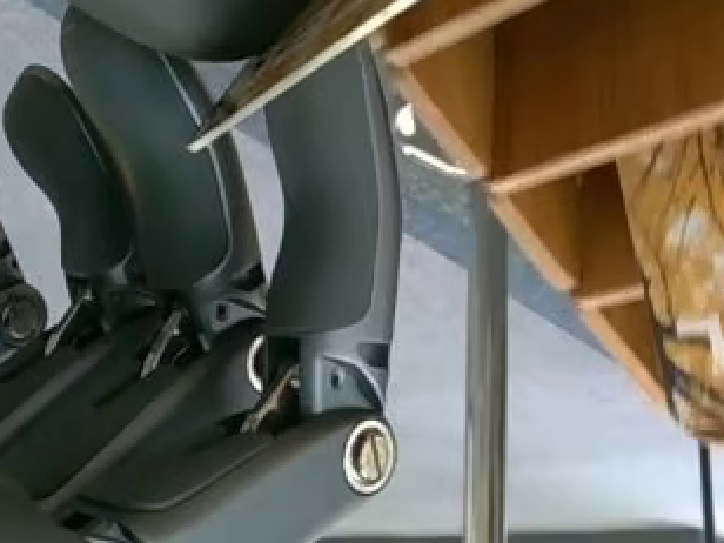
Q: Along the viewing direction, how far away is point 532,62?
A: Close to 145 millimetres.
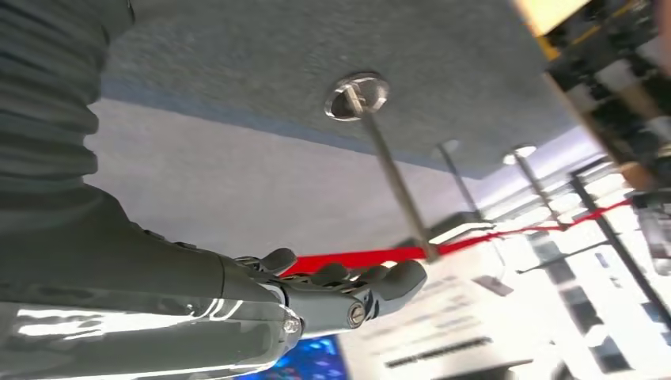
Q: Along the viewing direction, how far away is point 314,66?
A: Close to 1541 millimetres.
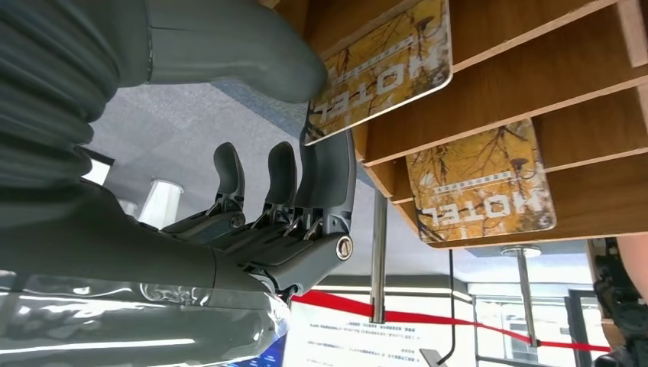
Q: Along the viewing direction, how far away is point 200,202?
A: Close to 2922 millimetres.
